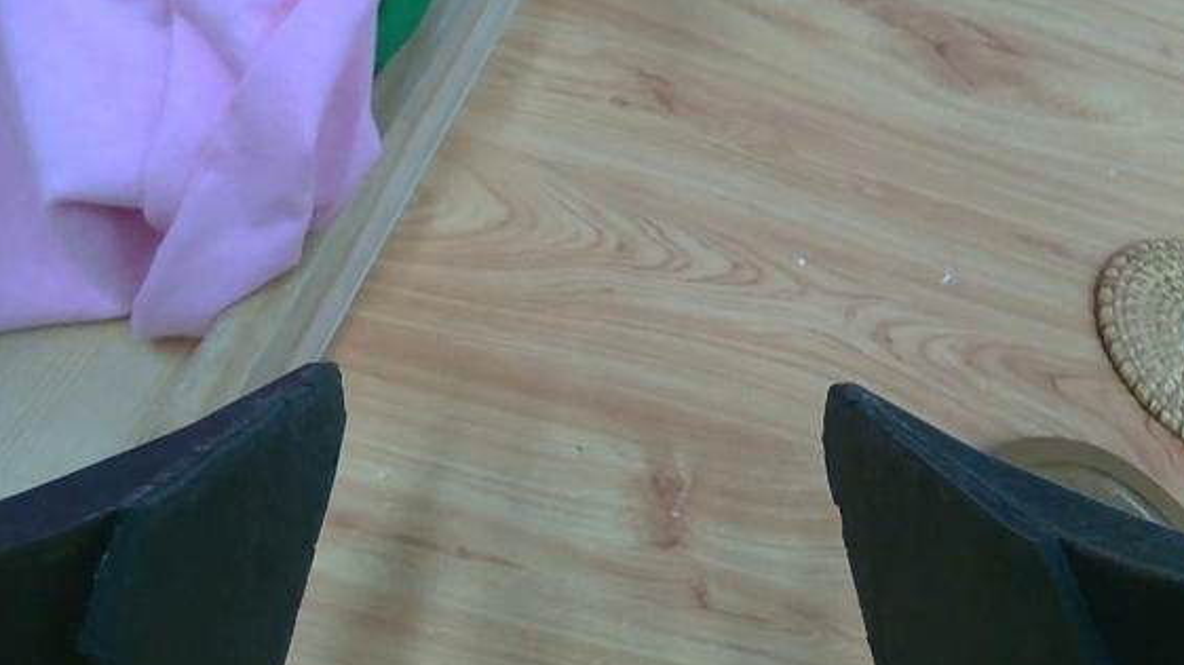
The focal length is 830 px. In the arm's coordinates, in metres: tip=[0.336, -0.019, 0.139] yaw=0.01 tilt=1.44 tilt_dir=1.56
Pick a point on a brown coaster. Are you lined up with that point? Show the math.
Brown coaster: pixel (1075, 465)
Spot straight below the gripper: (508, 567)
Error right in the image ≈ 0.200 m
Error up in the image ≈ 0.046 m
Image right, in the arm's axes = (cos(yaw), sin(yaw)) = (cos(0.01), sin(0.01)) = (1.000, 0.010)
Image up, in the arm's axes = (-sin(yaw), cos(yaw)) = (-0.010, 1.000)
Move = error right * image right + error up * image up = 0.200 * (1.000, 0.010) + 0.046 * (-0.010, 1.000) = (0.200, 0.048) m
Target = tip + move = (0.336, -0.019) + (0.200, 0.048) = (0.536, 0.029) m
Length of the move = sqrt(0.200^2 + 0.048^2) = 0.206 m
Lined up (within 0.02 m)? 0.206 >= 0.02, so no
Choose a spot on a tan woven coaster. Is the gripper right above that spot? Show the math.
Tan woven coaster: pixel (1170, 294)
Spot straight below the gripper: (508, 567)
Error right in the image ≈ 0.276 m
Error up in the image ≈ 0.131 m
Image right, in the arm's axes = (cos(yaw), sin(yaw)) = (cos(0.01), sin(0.01)) = (1.000, 0.010)
Image up, in the arm's axes = (-sin(yaw), cos(yaw)) = (-0.010, 1.000)
Move = error right * image right + error up * image up = 0.276 * (1.000, 0.010) + 0.131 * (-0.010, 1.000) = (0.275, 0.134) m
Target = tip + move = (0.336, -0.019) + (0.275, 0.134) = (0.611, 0.115) m
Length of the move = sqrt(0.275^2 + 0.134^2) = 0.306 m
Lined up (within 0.02 m)? 0.306 >= 0.02, so no
